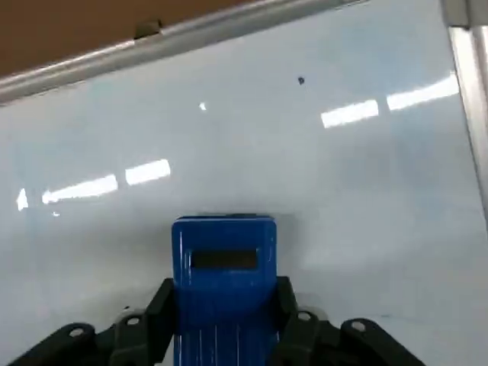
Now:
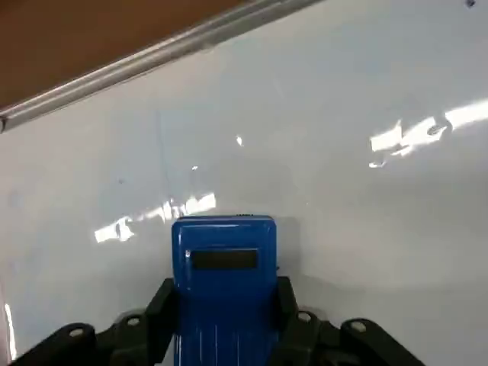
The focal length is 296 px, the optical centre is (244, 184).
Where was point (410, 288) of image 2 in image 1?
hidden
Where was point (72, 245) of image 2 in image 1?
out of view
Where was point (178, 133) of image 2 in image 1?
[38, 173]
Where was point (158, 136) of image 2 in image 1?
[18, 175]
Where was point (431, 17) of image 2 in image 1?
[269, 89]
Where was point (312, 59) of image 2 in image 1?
[164, 115]
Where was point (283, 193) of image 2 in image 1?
[133, 241]
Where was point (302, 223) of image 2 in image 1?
[149, 270]
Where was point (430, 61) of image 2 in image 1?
[265, 131]
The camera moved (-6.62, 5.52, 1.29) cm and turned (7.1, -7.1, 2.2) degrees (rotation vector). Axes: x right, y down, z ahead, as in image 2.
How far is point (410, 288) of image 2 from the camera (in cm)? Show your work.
Same point in image 1: hidden, so can't triangulate
Depth ≈ 14.9 cm
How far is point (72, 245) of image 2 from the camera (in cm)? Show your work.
Same point in image 1: out of view, so can't triangulate
Depth ≈ 20.7 cm
